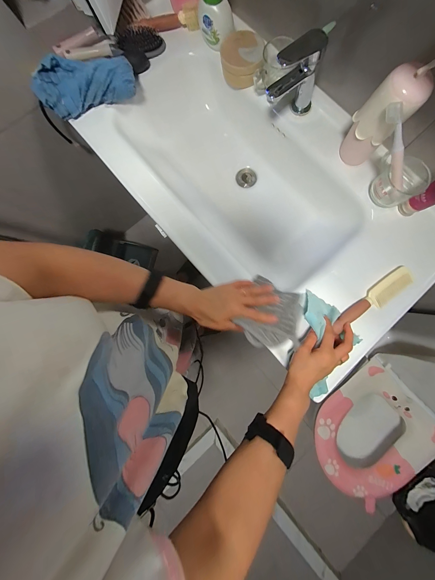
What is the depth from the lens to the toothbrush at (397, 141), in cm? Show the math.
Edge pixels: (394, 103), (398, 190)
Physical size parallel to the image plane ≈ 15.3 cm
Size in the image = √((398 − 394)² + (190 − 103)²) = 87 px
Focal length ≈ 220 px
Depth = focal length × physical size / size in the image = 220 × 15.3 / 87 = 38.7 cm
